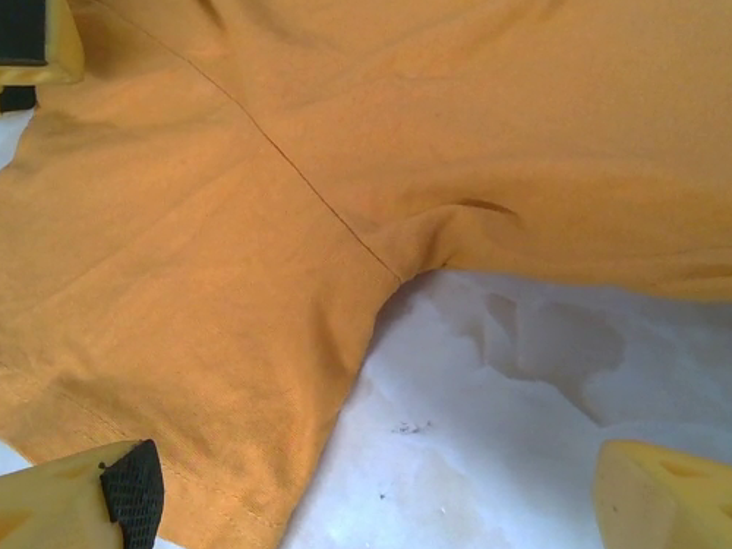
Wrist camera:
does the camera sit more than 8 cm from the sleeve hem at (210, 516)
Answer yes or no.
yes

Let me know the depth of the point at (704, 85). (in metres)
0.164 m

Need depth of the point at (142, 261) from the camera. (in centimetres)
21.2 cm

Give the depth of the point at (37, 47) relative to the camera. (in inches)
7.3 in

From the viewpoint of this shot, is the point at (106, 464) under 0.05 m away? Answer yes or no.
no

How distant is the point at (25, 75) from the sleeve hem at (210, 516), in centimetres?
15.7 cm

